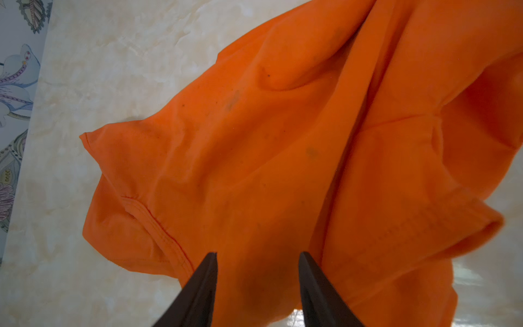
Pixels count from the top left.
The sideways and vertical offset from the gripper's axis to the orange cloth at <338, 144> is 0.05 metres right and 0.05 metres up.
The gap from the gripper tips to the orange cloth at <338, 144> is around 0.08 metres.
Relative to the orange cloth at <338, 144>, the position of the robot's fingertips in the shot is lower.
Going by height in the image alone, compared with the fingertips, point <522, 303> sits lower.
